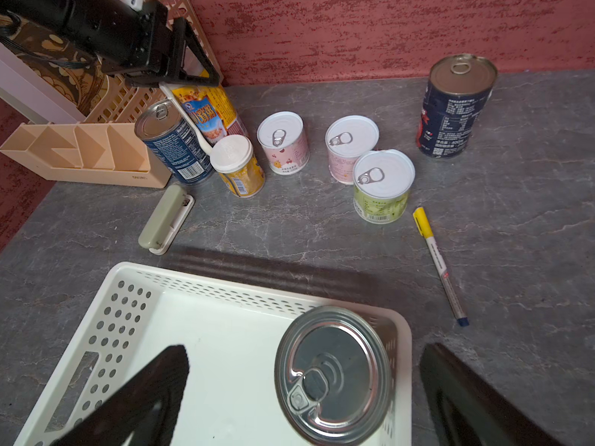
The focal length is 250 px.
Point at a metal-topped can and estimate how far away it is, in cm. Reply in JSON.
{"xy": [333, 377], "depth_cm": 18.7}
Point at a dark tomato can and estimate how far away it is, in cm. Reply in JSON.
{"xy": [451, 108], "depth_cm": 31.6}
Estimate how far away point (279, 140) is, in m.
0.392
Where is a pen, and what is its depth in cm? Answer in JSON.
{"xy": [440, 264], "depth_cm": 30.4}
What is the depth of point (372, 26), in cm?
46.2
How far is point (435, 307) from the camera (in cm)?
29.2
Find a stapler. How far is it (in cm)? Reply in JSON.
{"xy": [166, 219], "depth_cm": 39.5}
